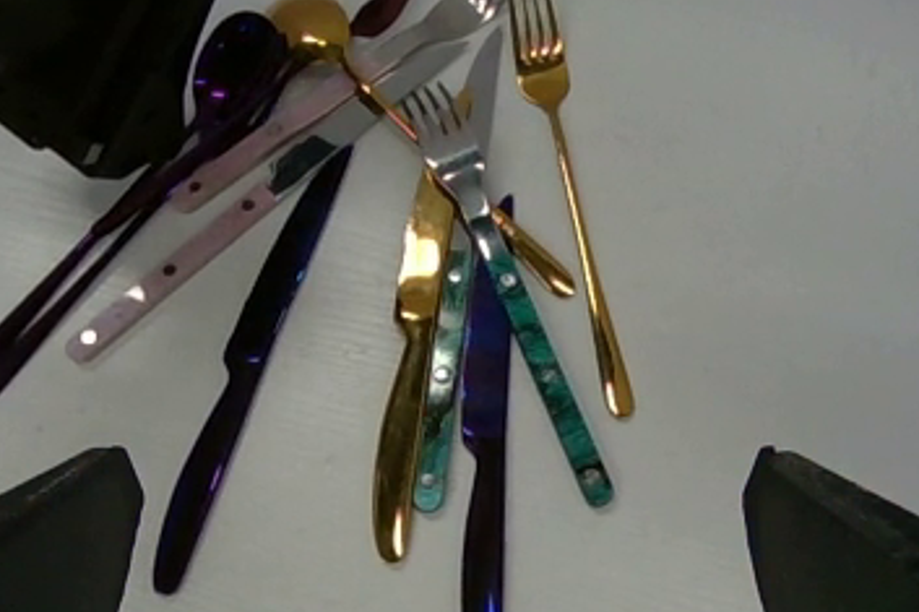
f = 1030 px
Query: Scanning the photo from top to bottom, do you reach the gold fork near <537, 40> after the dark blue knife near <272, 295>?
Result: no
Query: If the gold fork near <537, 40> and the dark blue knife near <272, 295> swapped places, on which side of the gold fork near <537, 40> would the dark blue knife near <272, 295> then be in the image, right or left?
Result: right
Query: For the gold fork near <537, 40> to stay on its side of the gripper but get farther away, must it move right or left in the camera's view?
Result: right
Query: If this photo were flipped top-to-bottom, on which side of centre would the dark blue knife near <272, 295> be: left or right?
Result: left
